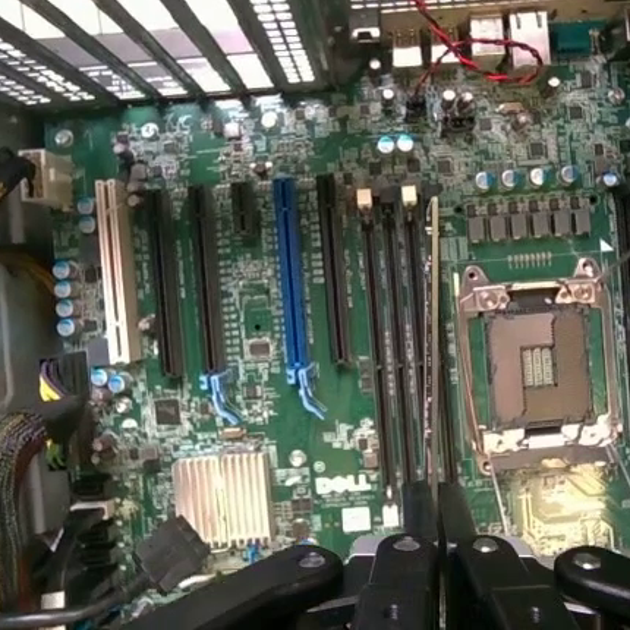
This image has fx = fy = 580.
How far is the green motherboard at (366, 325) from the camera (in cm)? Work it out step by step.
Physical size ≈ 27.5 cm
Edge pixels: (70, 347), (626, 306)
Apparent size = √((626 - 70)² + (347 - 306)²) = 558 px
Depth = focal length · physical size / apparent size = 580 · 27.5 / 558 = 28.6 cm
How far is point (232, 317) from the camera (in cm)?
28.3
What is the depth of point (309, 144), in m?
0.283
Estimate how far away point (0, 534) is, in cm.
20.0
